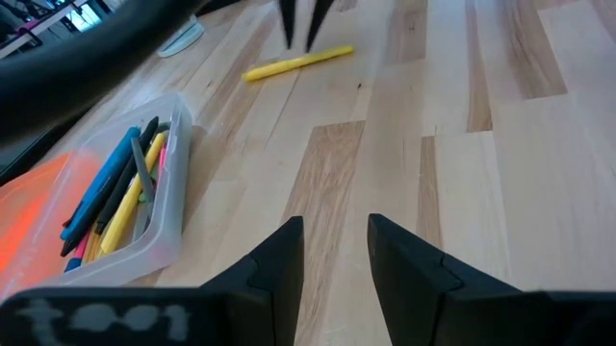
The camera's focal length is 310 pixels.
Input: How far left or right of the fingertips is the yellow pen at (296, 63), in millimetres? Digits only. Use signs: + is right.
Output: -26
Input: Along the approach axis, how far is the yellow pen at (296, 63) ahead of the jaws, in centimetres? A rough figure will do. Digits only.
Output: 28
